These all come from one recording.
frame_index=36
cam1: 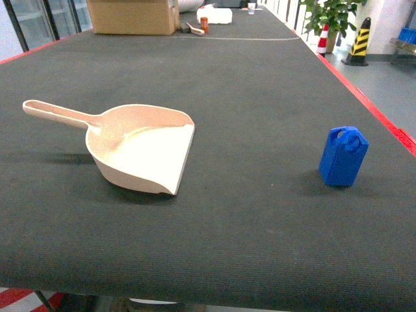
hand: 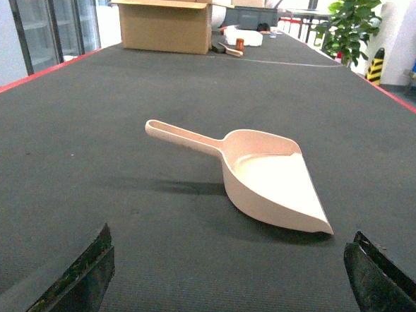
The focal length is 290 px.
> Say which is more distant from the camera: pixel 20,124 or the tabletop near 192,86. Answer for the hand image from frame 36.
the tabletop near 192,86
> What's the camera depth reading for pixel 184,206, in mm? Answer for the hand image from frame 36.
423 millimeters
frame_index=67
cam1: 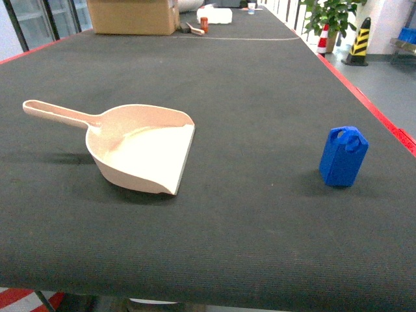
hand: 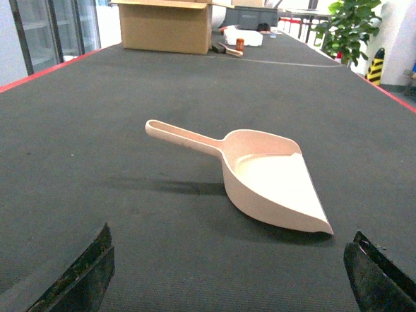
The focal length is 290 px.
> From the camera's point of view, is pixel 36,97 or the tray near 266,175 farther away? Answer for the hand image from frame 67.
pixel 36,97
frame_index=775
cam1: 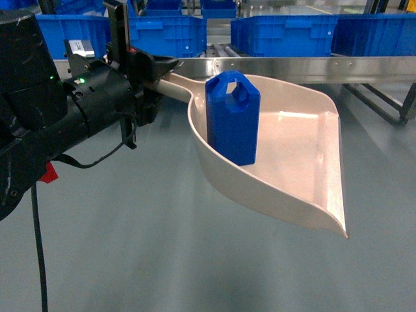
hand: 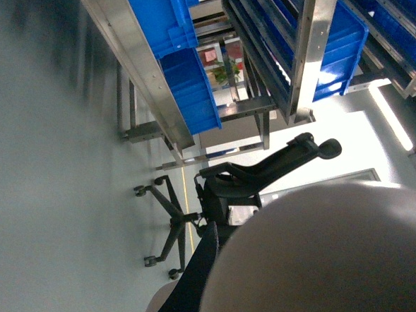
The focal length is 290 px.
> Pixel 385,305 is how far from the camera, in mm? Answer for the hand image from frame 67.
80 millimeters
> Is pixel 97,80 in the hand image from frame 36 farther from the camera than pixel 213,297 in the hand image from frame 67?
yes
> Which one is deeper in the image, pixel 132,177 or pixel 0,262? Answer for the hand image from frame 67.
pixel 132,177
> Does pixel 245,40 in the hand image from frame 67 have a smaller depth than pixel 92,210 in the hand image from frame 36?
no
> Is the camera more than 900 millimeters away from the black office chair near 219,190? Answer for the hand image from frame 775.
yes
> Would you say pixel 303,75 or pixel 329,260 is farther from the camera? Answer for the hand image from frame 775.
pixel 303,75
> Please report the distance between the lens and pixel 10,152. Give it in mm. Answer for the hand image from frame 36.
539 millimeters
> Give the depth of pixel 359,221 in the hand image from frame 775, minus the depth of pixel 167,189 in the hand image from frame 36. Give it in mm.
-387 millimeters
